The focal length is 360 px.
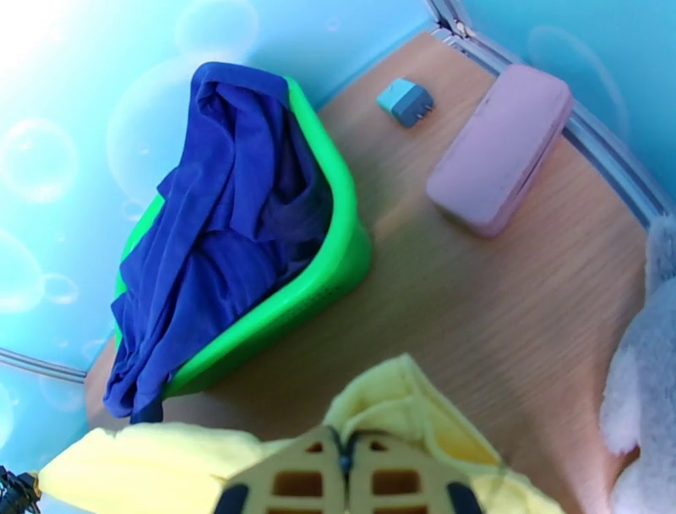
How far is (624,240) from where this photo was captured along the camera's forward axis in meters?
0.196

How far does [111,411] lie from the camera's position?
0.892 feet

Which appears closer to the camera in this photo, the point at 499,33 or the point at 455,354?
the point at 455,354

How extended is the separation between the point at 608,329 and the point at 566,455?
0.092m

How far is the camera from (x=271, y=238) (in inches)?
12.79

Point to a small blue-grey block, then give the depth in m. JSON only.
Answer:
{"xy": [407, 101], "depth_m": 0.317}

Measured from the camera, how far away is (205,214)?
309 millimetres

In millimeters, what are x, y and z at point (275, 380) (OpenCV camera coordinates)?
(-73, 115, 340)

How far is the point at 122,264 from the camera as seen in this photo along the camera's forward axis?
342mm

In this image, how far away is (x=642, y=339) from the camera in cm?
14.2

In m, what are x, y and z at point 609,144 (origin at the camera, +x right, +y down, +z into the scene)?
(0.257, -0.118, 0.257)

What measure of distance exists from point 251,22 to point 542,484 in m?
0.533

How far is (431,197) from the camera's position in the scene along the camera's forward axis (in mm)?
270

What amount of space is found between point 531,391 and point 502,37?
39.4 centimetres

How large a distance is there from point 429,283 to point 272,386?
18.7 centimetres

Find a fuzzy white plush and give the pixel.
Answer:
[642,380]

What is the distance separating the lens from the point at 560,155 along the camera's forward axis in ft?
0.791

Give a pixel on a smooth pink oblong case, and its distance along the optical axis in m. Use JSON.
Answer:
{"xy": [498, 152], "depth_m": 0.246}

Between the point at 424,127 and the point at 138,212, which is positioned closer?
the point at 424,127

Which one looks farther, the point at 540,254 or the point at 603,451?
the point at 540,254
